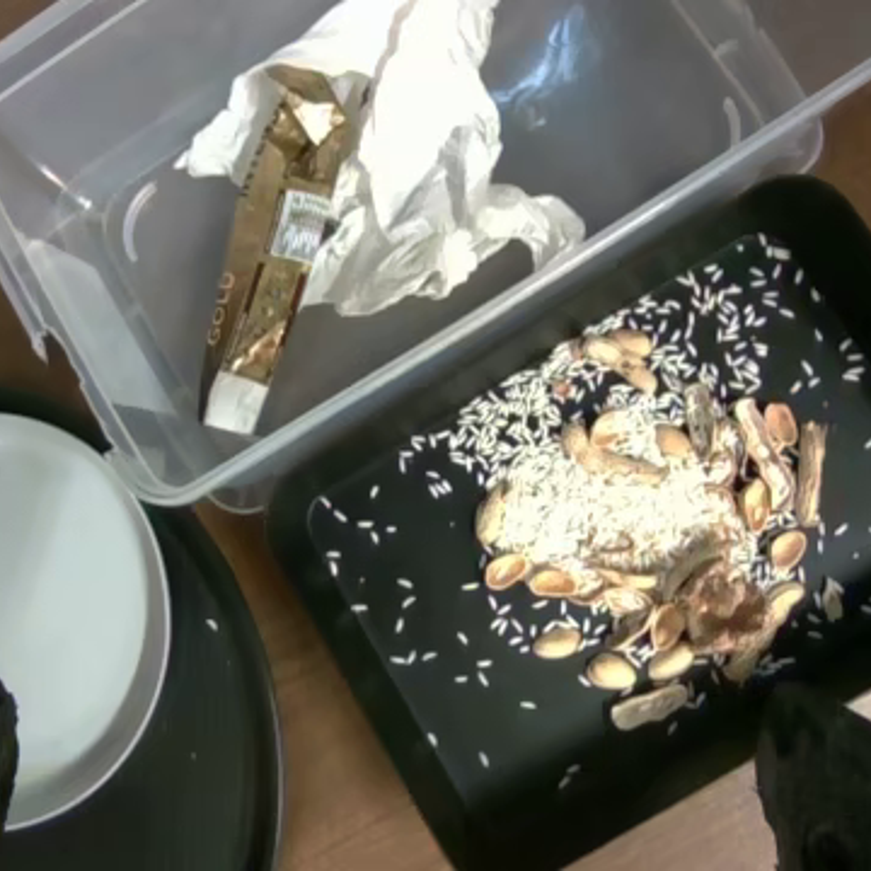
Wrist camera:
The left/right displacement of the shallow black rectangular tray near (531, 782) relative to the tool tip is 6 cm to the right.
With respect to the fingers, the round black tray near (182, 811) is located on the left.
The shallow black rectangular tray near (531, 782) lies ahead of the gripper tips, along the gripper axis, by 17 cm.
